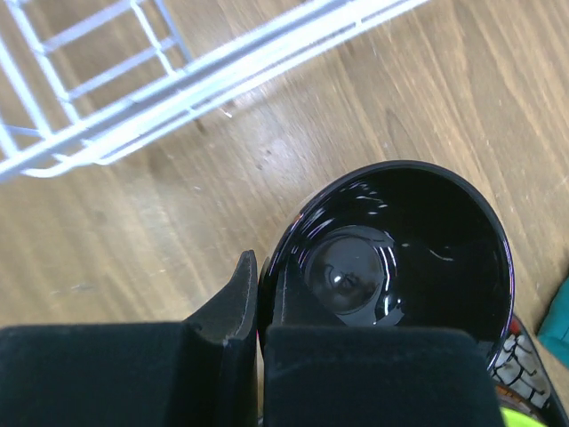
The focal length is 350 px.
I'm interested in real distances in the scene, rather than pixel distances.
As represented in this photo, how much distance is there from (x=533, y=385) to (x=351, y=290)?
14.7 cm

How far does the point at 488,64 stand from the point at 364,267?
0.168 meters

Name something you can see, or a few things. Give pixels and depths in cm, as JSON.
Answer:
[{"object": "beige bowl", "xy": [400, 258], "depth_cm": 17.2}]

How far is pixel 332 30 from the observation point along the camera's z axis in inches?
8.66

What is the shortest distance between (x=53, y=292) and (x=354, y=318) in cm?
19.6

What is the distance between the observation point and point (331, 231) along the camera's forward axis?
6.55 inches

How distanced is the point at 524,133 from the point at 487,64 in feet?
0.173

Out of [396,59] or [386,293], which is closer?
[386,293]

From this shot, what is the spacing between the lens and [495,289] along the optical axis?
145mm

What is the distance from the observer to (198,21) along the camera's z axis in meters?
0.223

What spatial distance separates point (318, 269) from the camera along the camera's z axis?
0.553 ft

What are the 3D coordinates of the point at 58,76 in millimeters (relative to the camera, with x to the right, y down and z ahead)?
(-147, -89, 221)

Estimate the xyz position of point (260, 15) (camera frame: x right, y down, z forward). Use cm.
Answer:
(-1.7, -12.9, 22.4)

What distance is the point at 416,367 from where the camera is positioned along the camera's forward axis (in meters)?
0.031

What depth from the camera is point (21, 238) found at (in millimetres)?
227

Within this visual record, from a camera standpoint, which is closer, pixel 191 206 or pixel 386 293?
pixel 386 293

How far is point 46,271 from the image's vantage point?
0.228 metres
